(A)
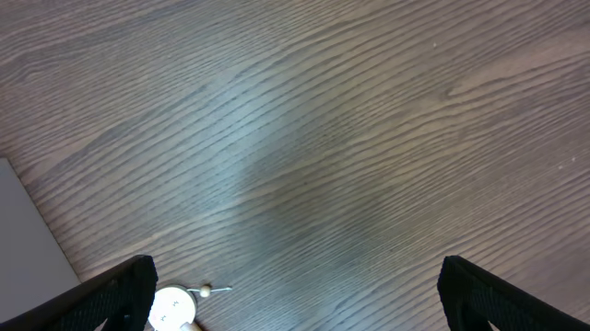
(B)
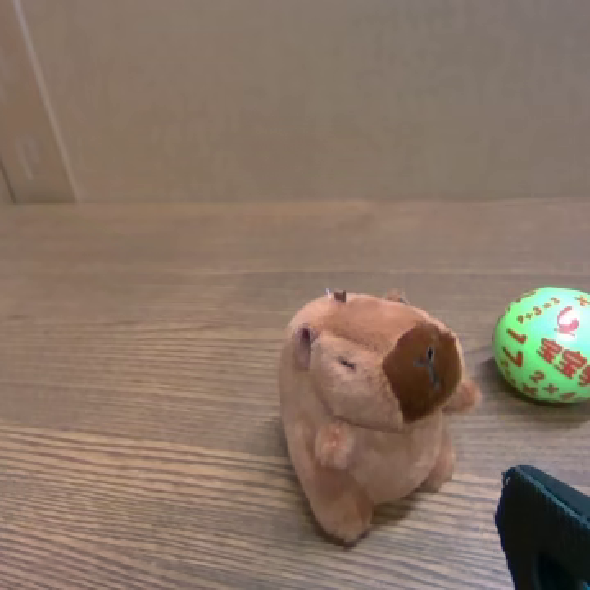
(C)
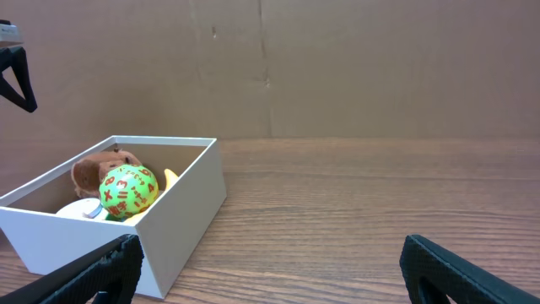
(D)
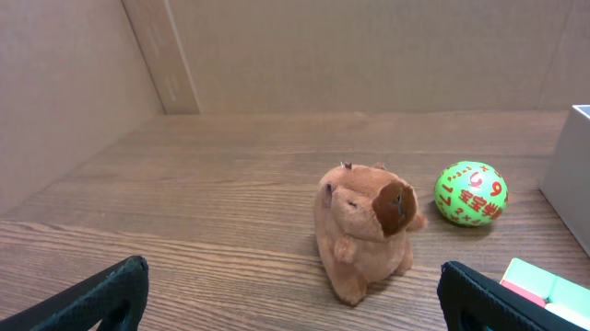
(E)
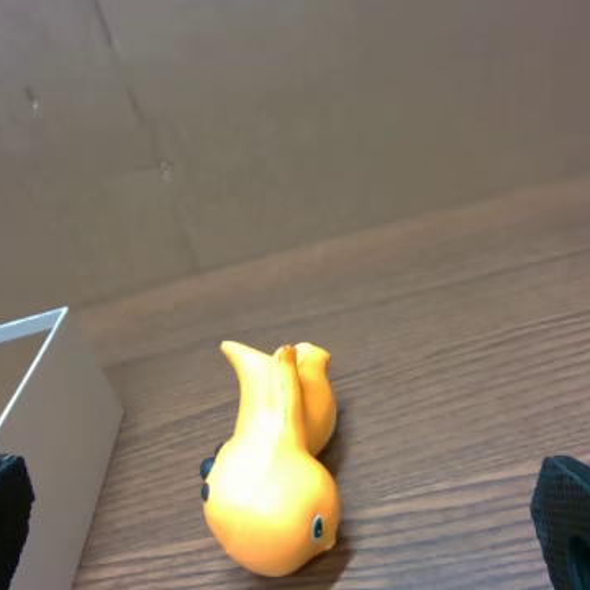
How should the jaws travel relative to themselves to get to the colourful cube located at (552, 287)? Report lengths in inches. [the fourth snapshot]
right by 6.7 inches, then down by 3.3 inches, then forward by 2.7 inches
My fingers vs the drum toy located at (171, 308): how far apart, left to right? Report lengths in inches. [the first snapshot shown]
left by 5.1 inches
